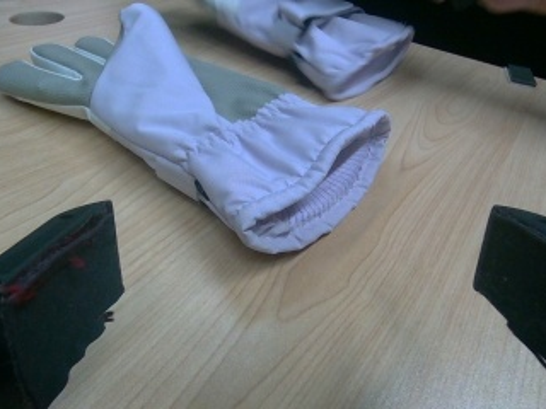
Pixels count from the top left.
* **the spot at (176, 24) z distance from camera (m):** 0.387
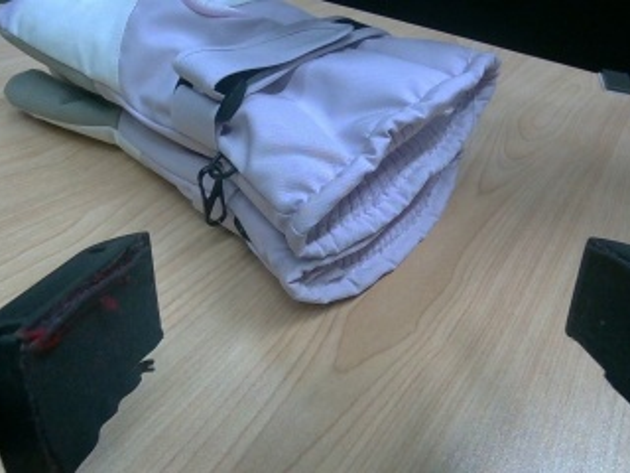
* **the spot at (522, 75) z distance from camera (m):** 0.342
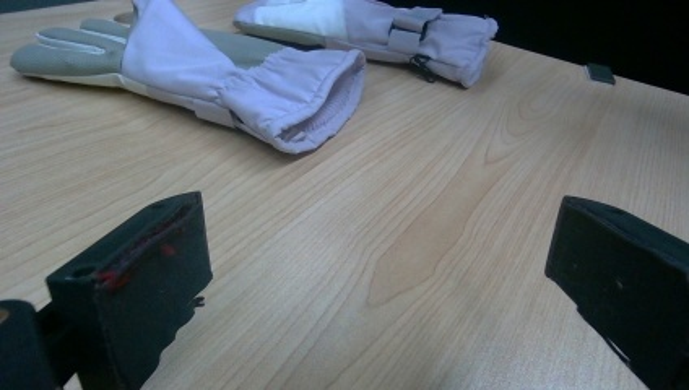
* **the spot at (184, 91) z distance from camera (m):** 0.212
